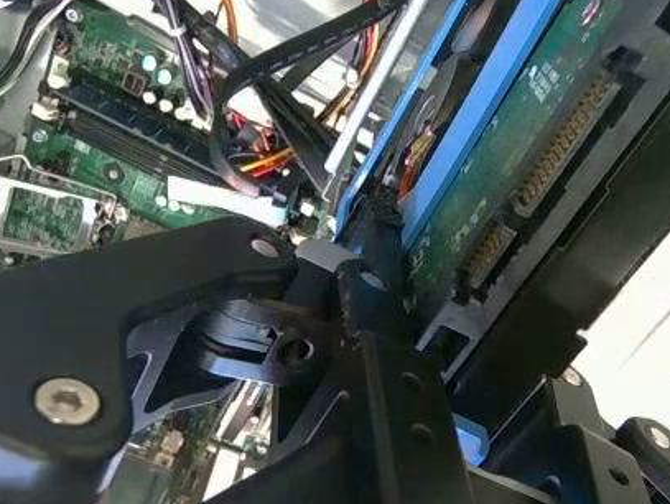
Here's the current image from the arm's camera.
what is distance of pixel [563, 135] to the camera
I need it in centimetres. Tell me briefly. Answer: It's 10.6 centimetres away.
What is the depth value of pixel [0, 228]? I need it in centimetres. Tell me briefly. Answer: I'd estimate 39.2 centimetres.
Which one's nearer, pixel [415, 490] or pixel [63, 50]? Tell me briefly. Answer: The closer one is pixel [415, 490].
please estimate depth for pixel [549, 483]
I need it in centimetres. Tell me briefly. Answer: About 9.7 centimetres.
